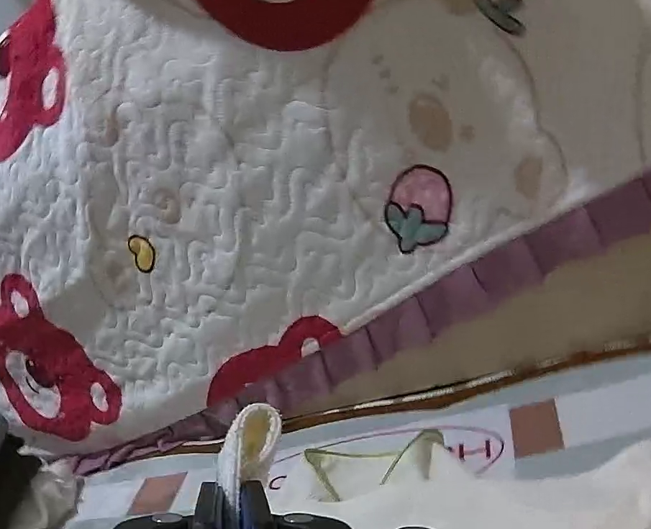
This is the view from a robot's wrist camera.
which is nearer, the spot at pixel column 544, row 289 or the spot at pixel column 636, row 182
The spot at pixel column 636, row 182.
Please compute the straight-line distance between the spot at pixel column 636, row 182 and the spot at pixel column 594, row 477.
Around 9.5 inches.
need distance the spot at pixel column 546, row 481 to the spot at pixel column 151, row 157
Around 17.8 inches.
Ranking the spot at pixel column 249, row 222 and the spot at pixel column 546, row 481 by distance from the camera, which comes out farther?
The spot at pixel column 249, row 222.
